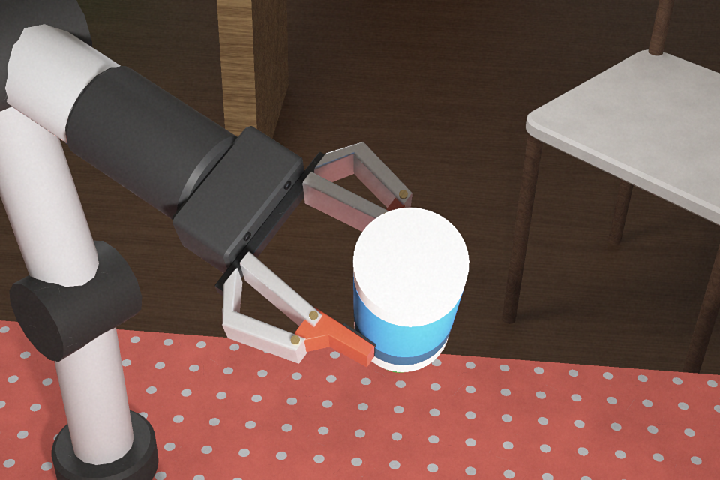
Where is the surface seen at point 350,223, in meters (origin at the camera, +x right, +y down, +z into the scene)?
(-0.005, -0.009, 0.532)

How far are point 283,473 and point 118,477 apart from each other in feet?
0.469

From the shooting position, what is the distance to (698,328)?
1.671 meters

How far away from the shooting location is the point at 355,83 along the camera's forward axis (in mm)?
2805

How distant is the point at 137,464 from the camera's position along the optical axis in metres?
0.848

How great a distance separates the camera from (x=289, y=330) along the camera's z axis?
1982 mm

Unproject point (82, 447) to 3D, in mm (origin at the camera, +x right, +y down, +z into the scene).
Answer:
(-230, 172, 835)

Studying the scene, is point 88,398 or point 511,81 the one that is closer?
point 88,398

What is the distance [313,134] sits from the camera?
258.0 centimetres

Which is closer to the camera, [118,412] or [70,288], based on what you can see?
[70,288]

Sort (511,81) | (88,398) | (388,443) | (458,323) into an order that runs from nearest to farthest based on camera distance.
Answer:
(88,398) → (388,443) → (458,323) → (511,81)

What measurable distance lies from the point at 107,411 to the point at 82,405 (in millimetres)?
22

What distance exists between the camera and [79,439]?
2.723 ft

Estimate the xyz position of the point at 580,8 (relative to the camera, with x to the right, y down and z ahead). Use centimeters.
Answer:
(70.9, -74.5, 324.8)

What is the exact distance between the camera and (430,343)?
481 millimetres

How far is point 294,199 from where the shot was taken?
521 millimetres

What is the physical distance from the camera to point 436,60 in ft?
9.615

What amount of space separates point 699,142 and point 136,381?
111.1cm

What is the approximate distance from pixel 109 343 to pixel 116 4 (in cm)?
261.0

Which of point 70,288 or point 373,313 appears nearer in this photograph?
point 373,313

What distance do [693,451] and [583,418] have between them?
101mm

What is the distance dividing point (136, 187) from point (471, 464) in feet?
1.615

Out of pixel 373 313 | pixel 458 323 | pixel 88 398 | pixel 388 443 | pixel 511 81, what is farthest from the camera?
pixel 511 81
